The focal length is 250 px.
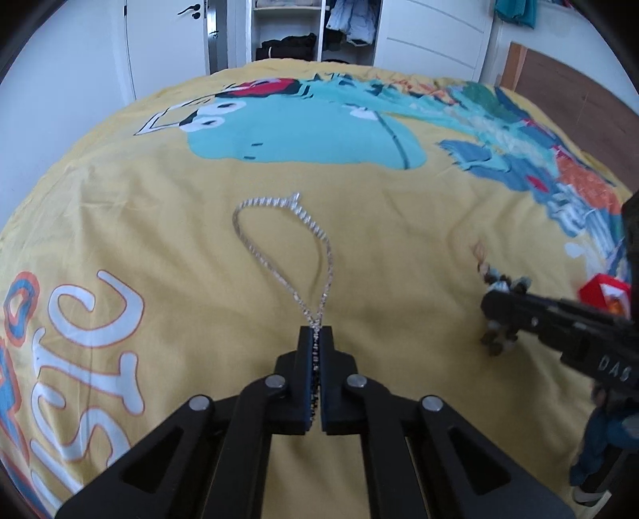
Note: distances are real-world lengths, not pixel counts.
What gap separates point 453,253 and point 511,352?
92 mm

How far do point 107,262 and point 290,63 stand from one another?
86.7 cm

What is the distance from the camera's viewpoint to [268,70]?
57.5cm

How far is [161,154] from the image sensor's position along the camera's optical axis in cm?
23.5

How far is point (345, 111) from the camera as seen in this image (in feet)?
1.116

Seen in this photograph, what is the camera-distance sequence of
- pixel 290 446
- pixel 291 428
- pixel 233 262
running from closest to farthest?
pixel 291 428 → pixel 290 446 → pixel 233 262

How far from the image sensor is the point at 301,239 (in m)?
0.168

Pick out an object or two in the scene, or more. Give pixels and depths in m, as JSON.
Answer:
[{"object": "yellow bedspread", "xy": [399, 239], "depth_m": 0.174}]

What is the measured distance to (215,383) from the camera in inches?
4.36

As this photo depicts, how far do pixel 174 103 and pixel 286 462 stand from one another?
26.13 inches

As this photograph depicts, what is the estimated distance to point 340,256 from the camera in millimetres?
162

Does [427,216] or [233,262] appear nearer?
[233,262]

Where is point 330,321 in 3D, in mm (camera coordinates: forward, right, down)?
(138, 8, 30)

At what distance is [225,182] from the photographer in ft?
0.660

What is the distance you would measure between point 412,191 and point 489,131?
1.513ft

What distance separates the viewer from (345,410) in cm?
6.8

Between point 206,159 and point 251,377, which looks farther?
point 206,159

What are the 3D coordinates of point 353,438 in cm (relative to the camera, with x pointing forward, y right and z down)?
(10.1, 1.9, 8.6)
